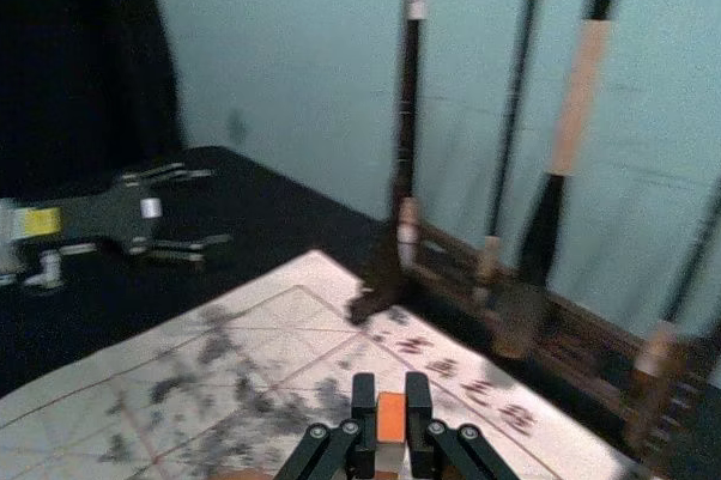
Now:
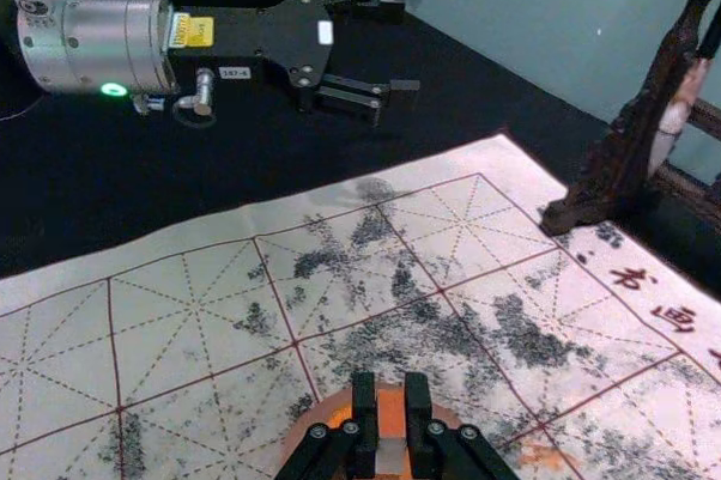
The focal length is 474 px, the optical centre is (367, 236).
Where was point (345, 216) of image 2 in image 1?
[191, 342]
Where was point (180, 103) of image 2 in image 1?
[28, 282]
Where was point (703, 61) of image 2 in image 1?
[408, 199]
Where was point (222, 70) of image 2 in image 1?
[65, 248]
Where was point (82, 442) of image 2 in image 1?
out of view
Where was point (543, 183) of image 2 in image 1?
[348, 284]
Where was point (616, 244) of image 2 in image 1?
[400, 321]
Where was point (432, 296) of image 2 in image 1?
[267, 393]
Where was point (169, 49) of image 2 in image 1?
[14, 240]
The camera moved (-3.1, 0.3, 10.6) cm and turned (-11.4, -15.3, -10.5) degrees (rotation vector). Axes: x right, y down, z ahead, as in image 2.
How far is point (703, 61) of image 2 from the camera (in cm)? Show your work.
Same point in image 1: (408, 199)
Lens distortion: small
Without the rotation = (408, 199) rotated by (11.4, 15.3, 10.5) degrees = (562, 117)
Shift in x = 562 - 703 = -141 px
Pixels from centre = 562 - 367 = 195 px
Depth = (focal length * move right - pixels from centre * move ahead) / shift = (474 * (-3.1) - 195 * 10.6) / (-141) = (-1469.4 - 2067) / (-141) = -3536.4 / (-141) = 25.1 cm
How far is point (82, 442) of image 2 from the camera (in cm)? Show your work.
Same point in image 1: out of view, so can't triangulate
Depth by eye ≈ 23.5 cm
